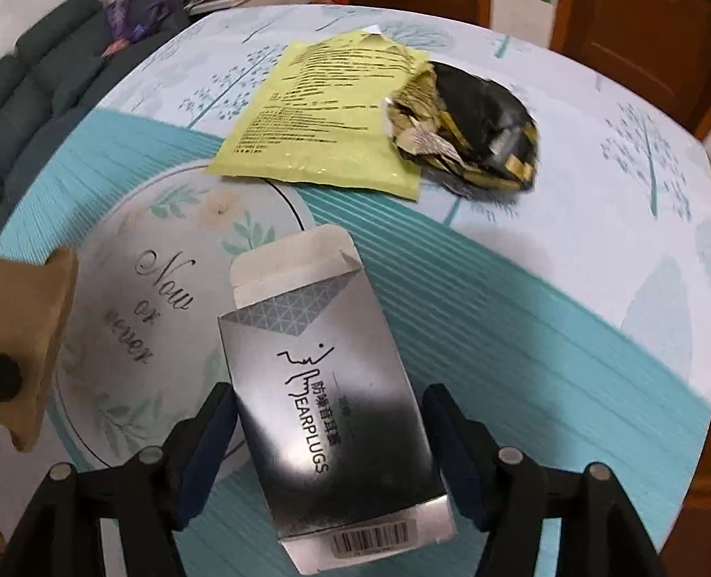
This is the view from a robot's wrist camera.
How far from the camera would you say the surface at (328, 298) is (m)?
0.117
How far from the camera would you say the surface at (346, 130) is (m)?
0.173
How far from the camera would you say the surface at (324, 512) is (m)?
0.088
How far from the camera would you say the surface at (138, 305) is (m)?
0.160
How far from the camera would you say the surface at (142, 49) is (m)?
1.059
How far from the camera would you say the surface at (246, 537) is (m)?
0.109
